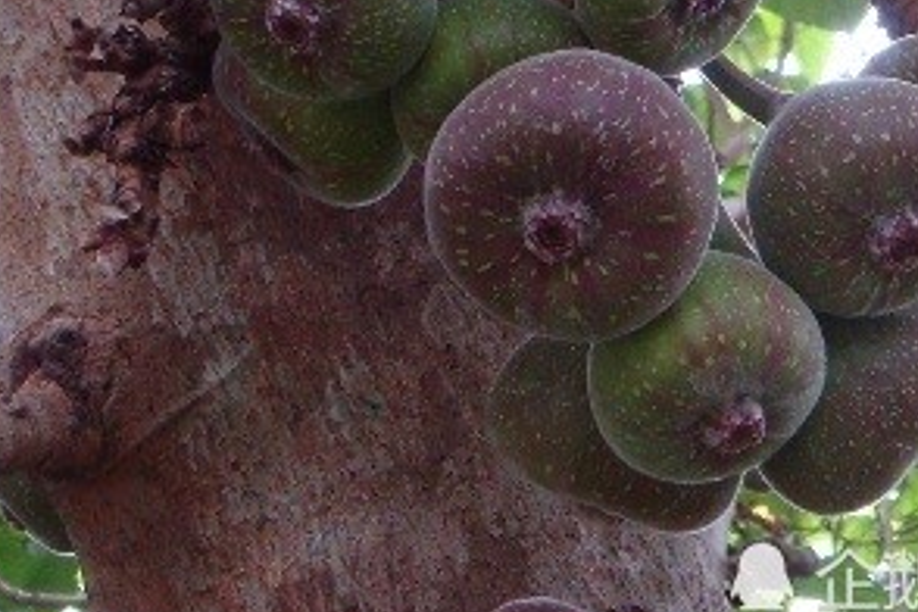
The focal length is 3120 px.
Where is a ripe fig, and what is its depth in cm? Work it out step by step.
Location: (572, 195)
Edge pixels: (429, 173), (716, 217)
Size in the image = sqrt((716 - 429)**2 + (217 - 173)**2) = 290 px
Actual size ~ 4.4 cm
Distance from the camera = focal length * actual size / size in the image = 3120 * 4.4 / 290 = 47.3 cm
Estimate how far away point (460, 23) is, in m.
0.495
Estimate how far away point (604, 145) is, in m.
0.470
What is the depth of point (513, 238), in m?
0.473
